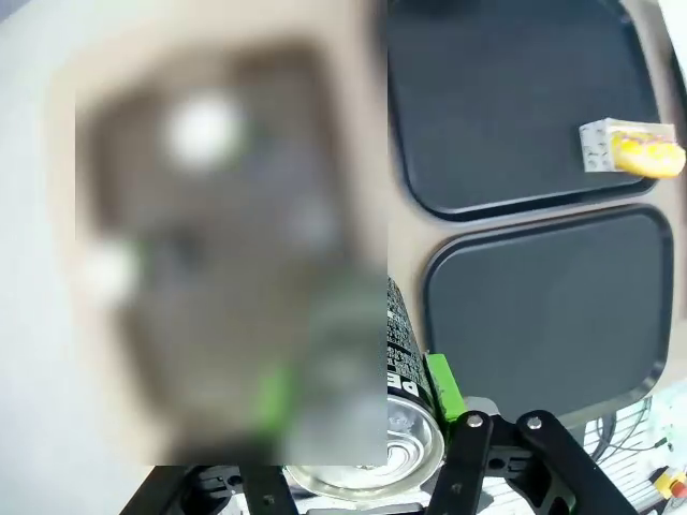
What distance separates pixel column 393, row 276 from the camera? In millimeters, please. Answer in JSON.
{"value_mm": 392}
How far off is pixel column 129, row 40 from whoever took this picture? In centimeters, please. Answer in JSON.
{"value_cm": 35.5}
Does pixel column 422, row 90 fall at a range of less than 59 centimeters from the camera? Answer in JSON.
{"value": true}
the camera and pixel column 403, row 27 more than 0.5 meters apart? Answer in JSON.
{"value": false}
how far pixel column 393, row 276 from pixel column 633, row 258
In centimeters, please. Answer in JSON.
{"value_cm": 30.0}
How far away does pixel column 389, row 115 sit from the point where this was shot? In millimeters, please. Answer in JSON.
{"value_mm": 363}
